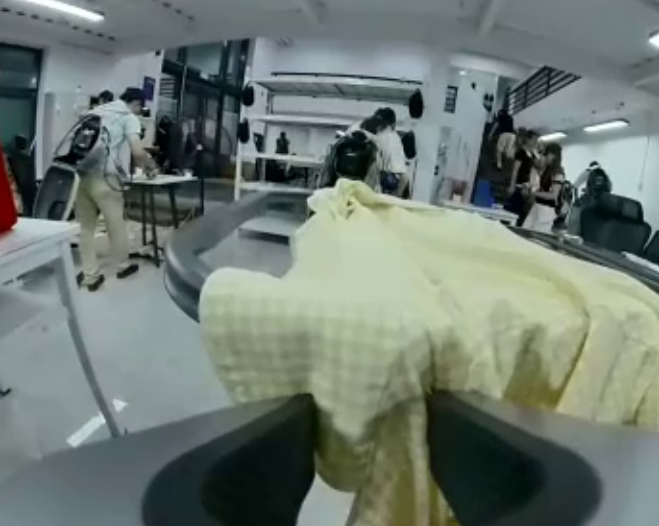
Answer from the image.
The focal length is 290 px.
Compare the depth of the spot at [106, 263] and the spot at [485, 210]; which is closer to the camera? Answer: Of the spot at [106, 263] and the spot at [485, 210], the lower depth value goes to the spot at [106, 263].
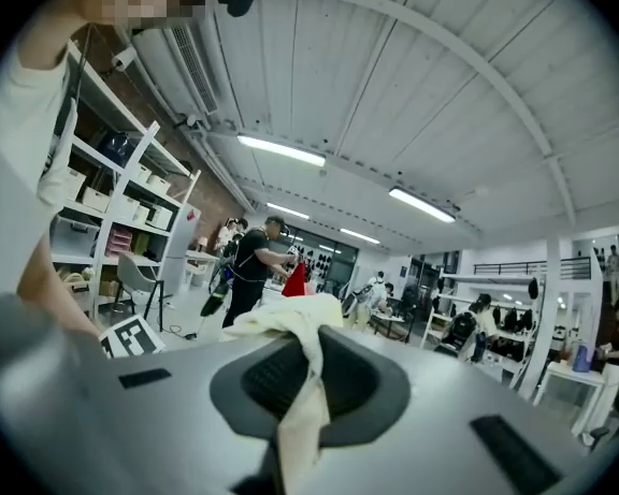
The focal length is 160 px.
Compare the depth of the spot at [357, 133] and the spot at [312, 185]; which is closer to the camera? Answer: Of the spot at [357, 133] and the spot at [312, 185], the lower depth value goes to the spot at [357, 133].
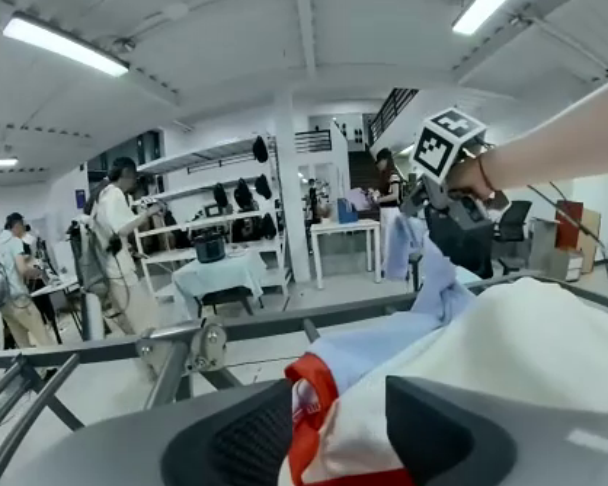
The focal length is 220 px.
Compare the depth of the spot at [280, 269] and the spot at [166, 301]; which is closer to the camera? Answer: Of the spot at [280, 269] and the spot at [166, 301], the lower depth value goes to the spot at [280, 269].
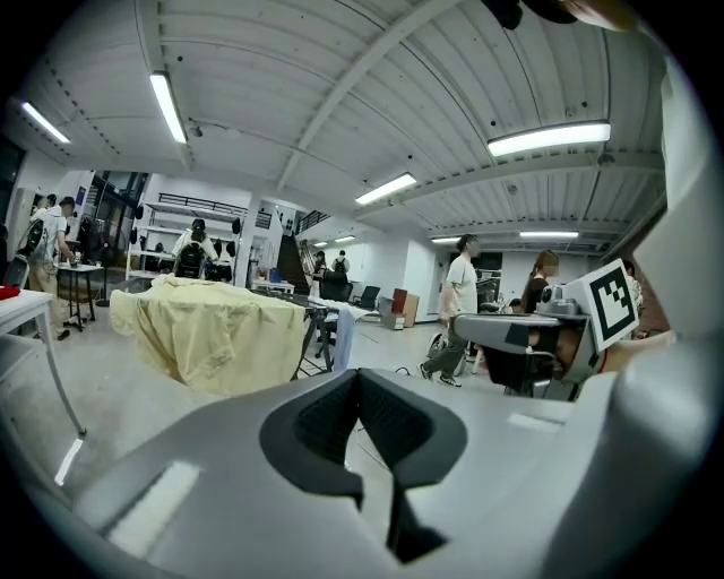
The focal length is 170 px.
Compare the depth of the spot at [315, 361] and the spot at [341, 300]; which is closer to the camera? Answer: Of the spot at [315, 361] and the spot at [341, 300], the lower depth value goes to the spot at [315, 361].
